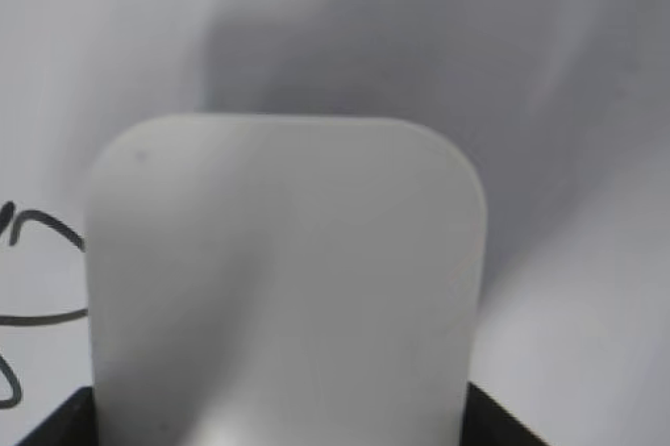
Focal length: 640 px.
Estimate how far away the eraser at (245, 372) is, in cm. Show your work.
Physical size ≈ 6.1 cm
Edge pixels: (94, 372), (466, 372)
Size in the image = 466 - 94 = 372 px
Depth = focal length * physical size / size in the image = 640 * 6.1 / 372 = 10.5 cm
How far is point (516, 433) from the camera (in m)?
0.097
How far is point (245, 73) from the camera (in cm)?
15.3
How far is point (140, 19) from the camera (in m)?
0.149
